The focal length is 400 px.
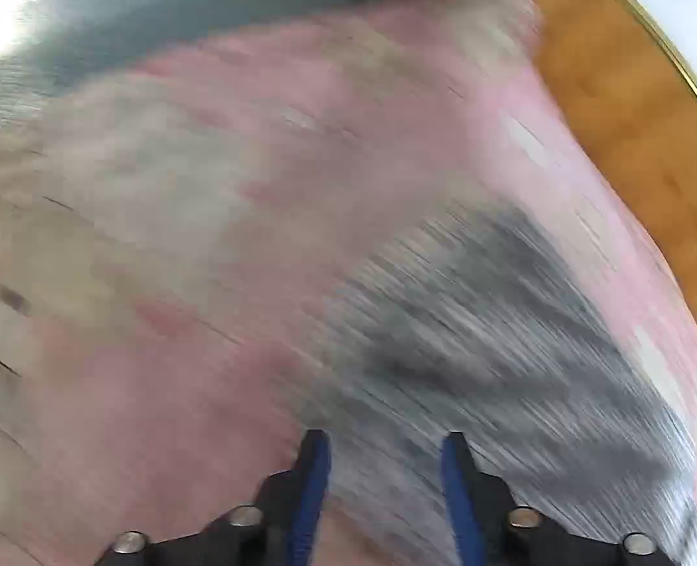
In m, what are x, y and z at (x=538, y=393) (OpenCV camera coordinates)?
(0.116, 0.066, 0.217)

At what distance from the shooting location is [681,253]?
453 millimetres

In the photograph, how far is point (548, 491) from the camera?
0.188 m

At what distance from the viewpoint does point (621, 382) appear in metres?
0.272

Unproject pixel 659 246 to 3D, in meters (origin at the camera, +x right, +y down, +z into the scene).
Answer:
(0.472, -0.074, 0.473)

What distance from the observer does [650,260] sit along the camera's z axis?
433 mm

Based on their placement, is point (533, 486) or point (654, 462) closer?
point (533, 486)

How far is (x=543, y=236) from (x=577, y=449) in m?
0.168

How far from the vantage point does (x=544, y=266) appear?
275 mm

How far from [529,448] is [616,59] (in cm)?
50.3

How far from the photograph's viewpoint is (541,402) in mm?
214

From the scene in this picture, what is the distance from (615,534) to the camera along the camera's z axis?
0.200m

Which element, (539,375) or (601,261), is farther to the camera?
(601,261)

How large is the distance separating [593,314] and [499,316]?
12.9 centimetres

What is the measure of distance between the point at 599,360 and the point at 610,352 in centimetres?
2.7

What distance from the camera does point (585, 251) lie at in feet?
1.067

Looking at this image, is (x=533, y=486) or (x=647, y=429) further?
(x=647, y=429)

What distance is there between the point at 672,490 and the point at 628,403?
0.449 feet

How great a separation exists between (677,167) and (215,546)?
62.5 cm

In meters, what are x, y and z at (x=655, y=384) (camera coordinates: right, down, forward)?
(0.316, 0.096, 0.311)

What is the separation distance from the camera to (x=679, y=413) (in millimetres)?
329
